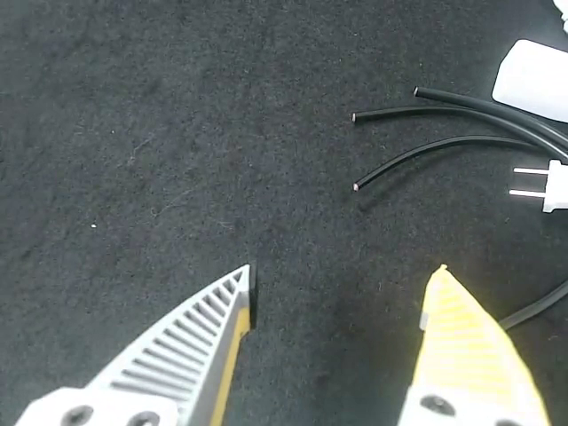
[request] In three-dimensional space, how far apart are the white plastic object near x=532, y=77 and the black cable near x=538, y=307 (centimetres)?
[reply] I get 11.3 centimetres.
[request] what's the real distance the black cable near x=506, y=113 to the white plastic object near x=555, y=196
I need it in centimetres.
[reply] About 5.5 centimetres apart.
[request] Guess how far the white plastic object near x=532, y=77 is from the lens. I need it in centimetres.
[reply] Looks like 20.4 centimetres.
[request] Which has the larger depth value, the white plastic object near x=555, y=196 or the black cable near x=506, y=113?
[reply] The black cable is the more distant one.
